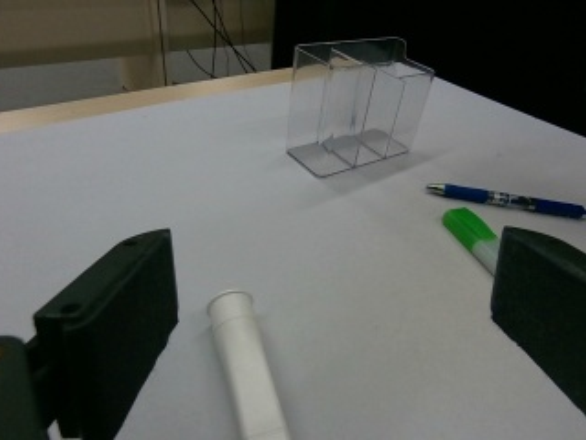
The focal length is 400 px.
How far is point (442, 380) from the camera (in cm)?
22.0
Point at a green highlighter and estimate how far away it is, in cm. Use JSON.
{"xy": [467, 226], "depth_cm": 31.1}
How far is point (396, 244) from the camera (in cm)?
30.6
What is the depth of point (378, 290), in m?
0.267
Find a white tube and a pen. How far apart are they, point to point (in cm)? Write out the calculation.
White tube: pixel (229, 307), depth: about 21.4 cm
Pen: pixel (475, 195), depth: about 35.8 cm
Difference in the image plane: about 20.6 cm
Depth difference = 35.8 - 21.4 = 14.4 cm
Straight-line distance = sqrt(difference in the image plane^2 + depth difference^2) = sqrt(20.6^2 + 14.4^2) = 25.1 cm
